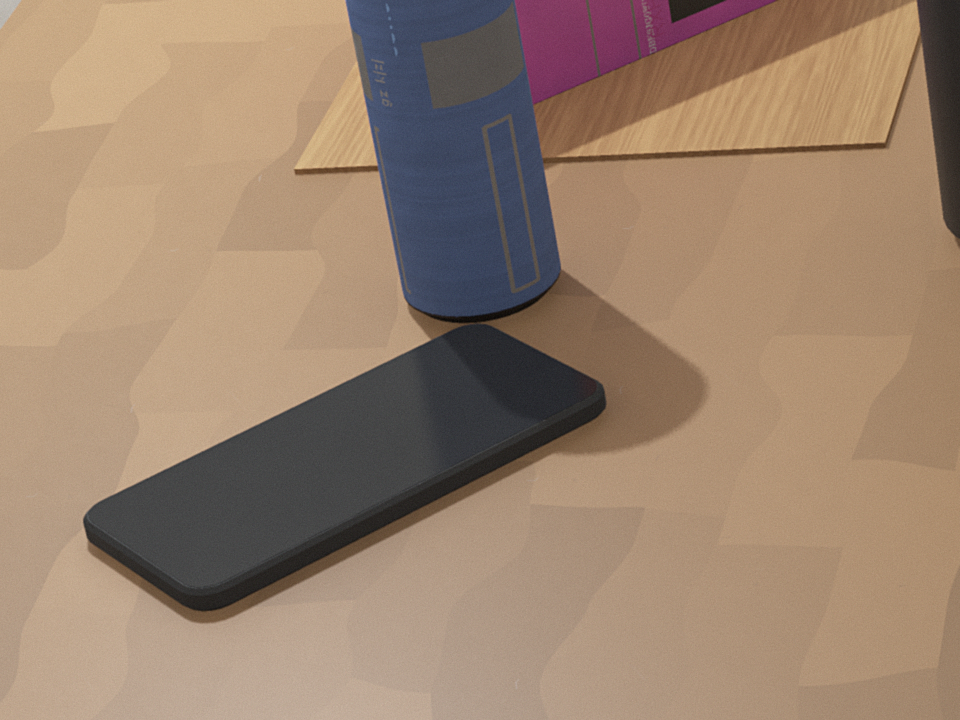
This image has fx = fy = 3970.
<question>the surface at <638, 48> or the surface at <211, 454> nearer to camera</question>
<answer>The surface at <211, 454> is closer to the camera.</answer>
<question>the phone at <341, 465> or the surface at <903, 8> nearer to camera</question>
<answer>The phone at <341, 465> is closer to the camera.</answer>
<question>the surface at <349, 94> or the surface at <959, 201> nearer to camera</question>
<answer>The surface at <959, 201> is closer to the camera.</answer>
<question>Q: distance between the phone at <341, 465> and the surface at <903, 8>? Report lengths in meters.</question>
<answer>Approximately 0.35 meters.</answer>
